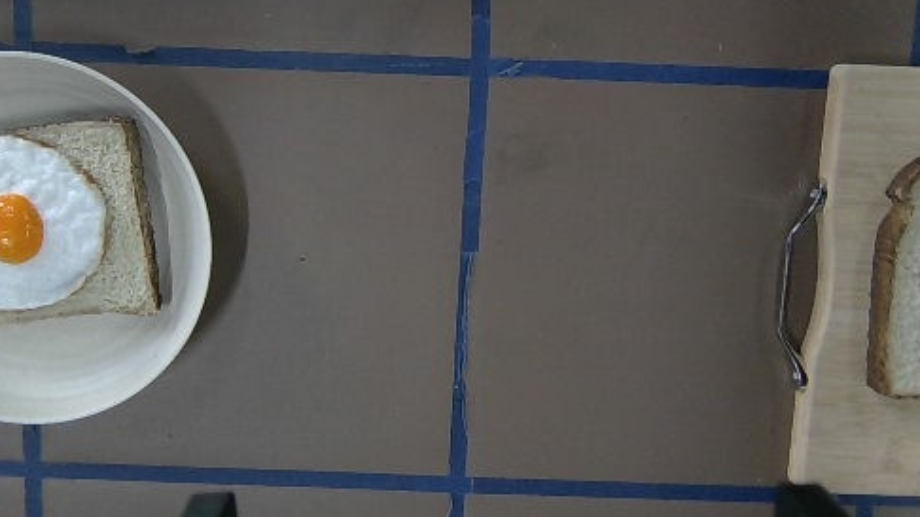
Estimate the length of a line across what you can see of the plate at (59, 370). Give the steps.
True size ≈ 20.0 cm
Edge pixels: (21, 52), (21, 423)
Size in the image = 423 − 52 = 371 px
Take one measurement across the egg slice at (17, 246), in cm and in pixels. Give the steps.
True size ≈ 9.1 cm
Edge pixels: (17, 139), (17, 309)
Size in the image = 309 − 139 = 170 px
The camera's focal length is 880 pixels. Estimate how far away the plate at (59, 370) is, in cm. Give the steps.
Distance from the camera = focal length × true size ÷ size in the image = 880 × 20.0 ÷ 371 = 47.4 cm
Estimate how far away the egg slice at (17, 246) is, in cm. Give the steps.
Distance from the camera = focal length × true size ÷ size in the image = 880 × 9.1 ÷ 170 = 47.1 cm
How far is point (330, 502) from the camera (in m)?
0.509
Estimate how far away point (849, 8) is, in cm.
46.9
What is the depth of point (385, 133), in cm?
47.8
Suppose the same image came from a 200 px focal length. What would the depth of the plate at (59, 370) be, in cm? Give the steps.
Distance from the camera = focal length × true size ÷ size in the image = 200 × 20.0 ÷ 371 = 10.8 cm
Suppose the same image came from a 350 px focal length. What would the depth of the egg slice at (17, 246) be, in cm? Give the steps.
Distance from the camera = focal length × true size ÷ size in the image = 350 × 9.1 ÷ 170 = 18.7 cm
